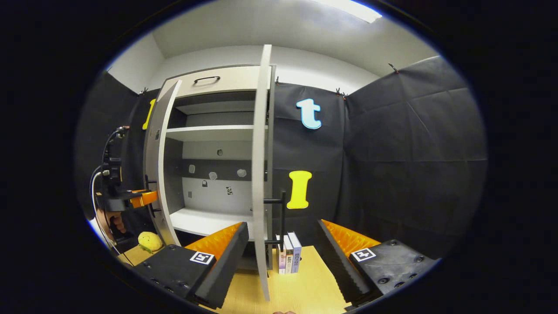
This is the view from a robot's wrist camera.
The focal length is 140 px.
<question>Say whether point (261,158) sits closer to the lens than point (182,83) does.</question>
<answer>yes</answer>
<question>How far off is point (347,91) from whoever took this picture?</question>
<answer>1201 mm</answer>
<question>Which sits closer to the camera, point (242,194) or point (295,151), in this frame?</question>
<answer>point (242,194)</answer>
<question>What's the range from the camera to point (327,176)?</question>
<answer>1052 mm</answer>
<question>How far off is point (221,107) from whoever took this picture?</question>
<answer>631 mm</answer>
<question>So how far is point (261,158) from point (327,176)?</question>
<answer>958 mm</answer>
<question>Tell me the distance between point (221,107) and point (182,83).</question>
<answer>264 mm</answer>
